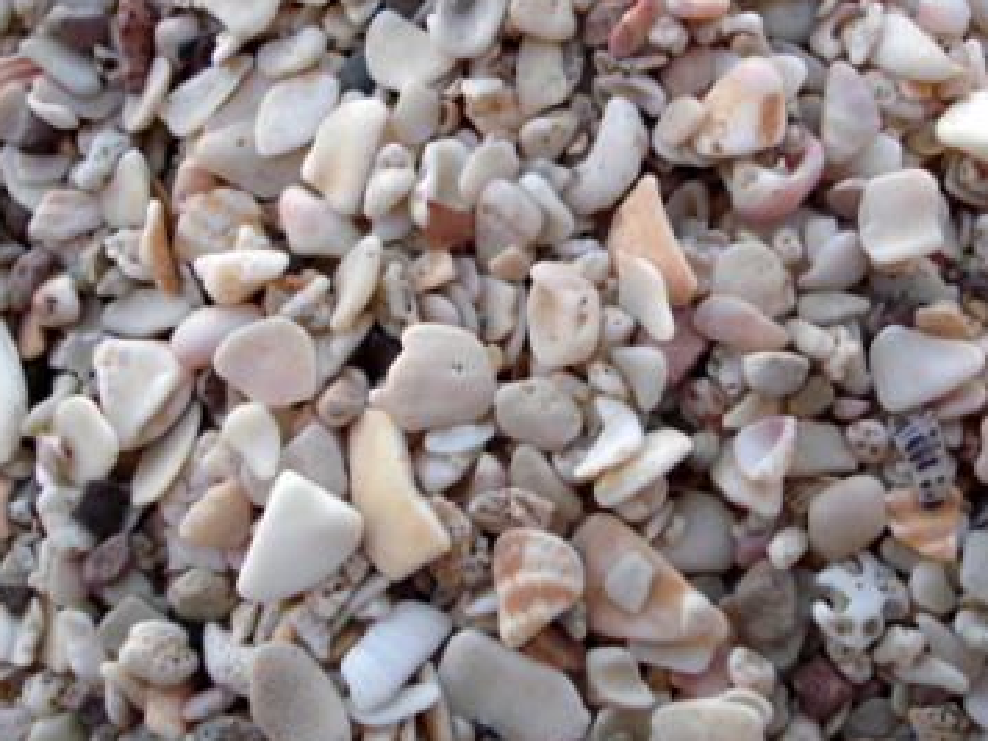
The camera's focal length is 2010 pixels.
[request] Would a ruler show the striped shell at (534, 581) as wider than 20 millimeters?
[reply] No.
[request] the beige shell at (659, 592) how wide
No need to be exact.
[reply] 11 millimeters, roughly.
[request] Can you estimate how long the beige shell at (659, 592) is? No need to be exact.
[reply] About 20 millimeters, I think.
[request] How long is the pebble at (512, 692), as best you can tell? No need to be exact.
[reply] Looks like 18 millimeters.
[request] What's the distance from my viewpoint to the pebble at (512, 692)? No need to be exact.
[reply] About 227 millimeters.
